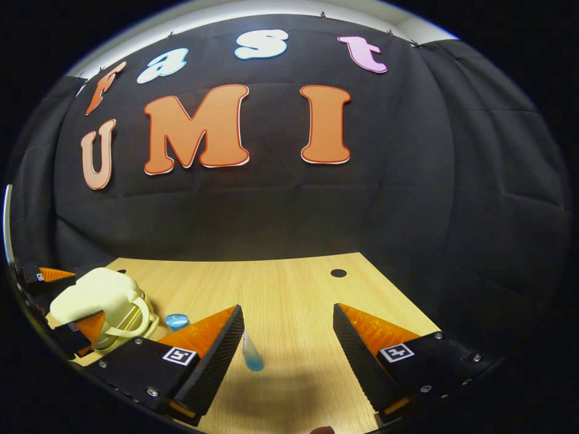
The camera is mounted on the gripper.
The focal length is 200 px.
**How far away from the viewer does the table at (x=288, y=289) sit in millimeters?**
537 mm

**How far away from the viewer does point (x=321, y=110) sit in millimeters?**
533 mm

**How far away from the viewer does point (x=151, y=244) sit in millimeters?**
630 mm

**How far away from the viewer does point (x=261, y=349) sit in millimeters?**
310 mm

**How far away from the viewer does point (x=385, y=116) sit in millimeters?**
562 mm

